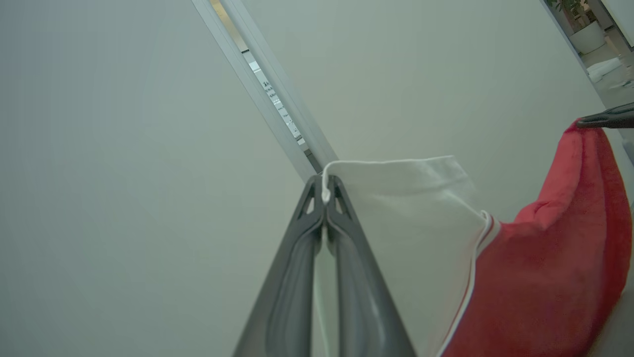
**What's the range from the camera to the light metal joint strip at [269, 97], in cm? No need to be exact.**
Somewhere near 47 centimeters.

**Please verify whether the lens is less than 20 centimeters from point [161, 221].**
No

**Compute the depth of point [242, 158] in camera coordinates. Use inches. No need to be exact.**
17 inches or so.

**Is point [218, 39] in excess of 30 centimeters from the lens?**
Yes

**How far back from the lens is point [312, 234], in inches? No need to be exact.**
Approximately 3 inches.

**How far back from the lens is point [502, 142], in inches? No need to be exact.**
22 inches or so.

